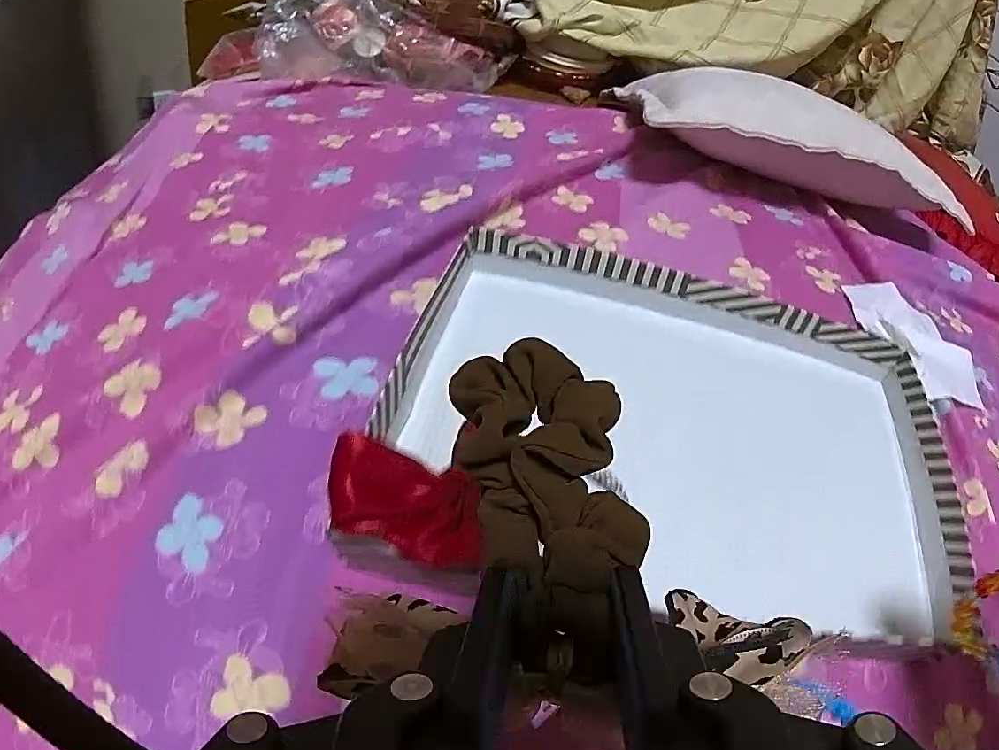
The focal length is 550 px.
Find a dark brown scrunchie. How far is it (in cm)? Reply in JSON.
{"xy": [536, 498], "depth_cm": 12.6}
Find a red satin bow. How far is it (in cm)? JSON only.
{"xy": [384, 493], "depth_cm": 20.5}
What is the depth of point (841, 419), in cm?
33.8
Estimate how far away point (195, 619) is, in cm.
19.6
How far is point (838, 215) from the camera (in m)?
0.55
